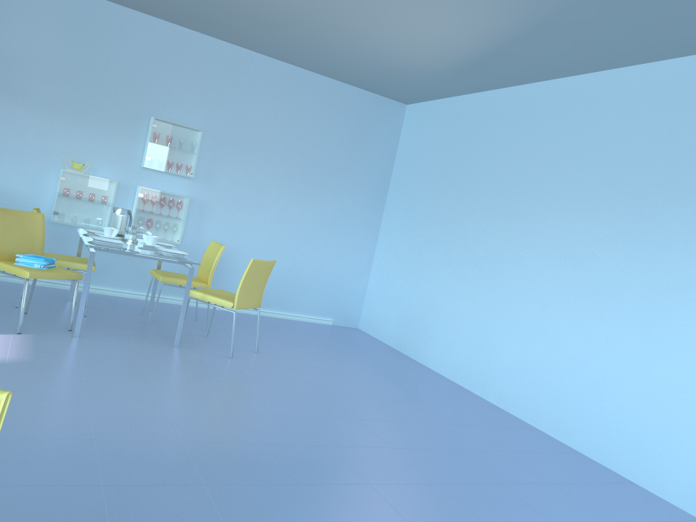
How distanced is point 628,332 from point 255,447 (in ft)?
7.39

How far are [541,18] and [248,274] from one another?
2.46 m

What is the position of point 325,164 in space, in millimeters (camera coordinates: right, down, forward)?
(-228, -999, 6217)

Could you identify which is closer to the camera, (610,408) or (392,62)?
(610,408)

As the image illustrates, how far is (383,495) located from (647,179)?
8.28 feet

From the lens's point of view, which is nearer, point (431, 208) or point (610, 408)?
point (610, 408)

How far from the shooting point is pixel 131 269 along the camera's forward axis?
5.51 meters

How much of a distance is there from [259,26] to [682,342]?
12.6 ft

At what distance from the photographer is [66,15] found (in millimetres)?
5005

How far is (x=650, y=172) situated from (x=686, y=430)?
1523 mm

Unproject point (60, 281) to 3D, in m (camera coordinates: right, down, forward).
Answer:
(-2.50, 0.18, 5.25)

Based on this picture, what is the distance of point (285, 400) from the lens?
11.2 feet

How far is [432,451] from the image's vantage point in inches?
122

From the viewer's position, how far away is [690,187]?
340cm

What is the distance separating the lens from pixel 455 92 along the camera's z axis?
5625mm

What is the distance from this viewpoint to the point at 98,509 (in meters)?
1.88

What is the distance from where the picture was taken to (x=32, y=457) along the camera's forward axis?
6.95 feet

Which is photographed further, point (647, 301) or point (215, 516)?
point (647, 301)

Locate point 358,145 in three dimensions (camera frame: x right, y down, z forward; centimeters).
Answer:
(11, -121, 635)

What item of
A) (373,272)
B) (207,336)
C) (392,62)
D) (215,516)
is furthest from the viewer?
(373,272)

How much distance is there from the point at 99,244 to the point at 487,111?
336cm

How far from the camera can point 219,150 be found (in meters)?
5.72

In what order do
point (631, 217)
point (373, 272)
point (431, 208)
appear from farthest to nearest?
point (373, 272), point (431, 208), point (631, 217)
